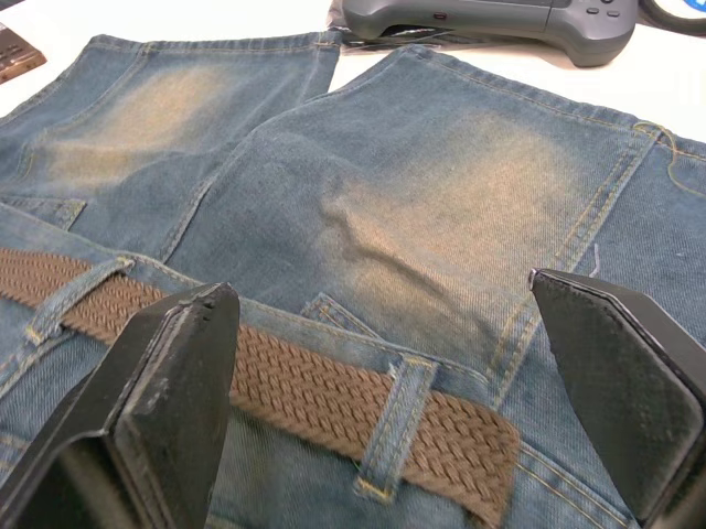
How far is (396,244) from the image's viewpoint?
202 mm

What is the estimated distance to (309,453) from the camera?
123 mm

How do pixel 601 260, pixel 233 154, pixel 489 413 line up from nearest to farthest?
pixel 489 413
pixel 601 260
pixel 233 154

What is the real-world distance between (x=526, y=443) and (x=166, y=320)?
106mm

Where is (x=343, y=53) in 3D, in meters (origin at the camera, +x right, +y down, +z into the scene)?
(-0.007, -0.163, 0.335)

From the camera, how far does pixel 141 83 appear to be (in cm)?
35.6

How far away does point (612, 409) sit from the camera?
7.2 cm

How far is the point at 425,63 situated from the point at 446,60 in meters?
0.01

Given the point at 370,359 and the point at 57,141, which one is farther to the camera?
the point at 57,141

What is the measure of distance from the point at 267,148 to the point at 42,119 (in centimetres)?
22.7

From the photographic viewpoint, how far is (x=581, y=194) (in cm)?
20.9

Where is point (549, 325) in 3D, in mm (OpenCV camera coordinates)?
(44, 14, 95)

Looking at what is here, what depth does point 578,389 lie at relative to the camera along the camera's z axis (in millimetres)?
83

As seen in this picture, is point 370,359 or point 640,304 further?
point 370,359

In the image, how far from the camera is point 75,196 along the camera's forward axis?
0.842 feet

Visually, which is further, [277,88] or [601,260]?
[277,88]

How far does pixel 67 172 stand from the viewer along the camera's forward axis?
278 mm

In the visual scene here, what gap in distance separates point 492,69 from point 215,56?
9.04 inches

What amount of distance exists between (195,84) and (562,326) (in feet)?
1.12

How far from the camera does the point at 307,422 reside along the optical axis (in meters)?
0.13

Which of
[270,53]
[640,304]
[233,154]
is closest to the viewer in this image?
[640,304]

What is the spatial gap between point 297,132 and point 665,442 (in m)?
0.24

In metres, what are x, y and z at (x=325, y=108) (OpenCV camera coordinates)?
(-0.018, -0.103, 0.290)
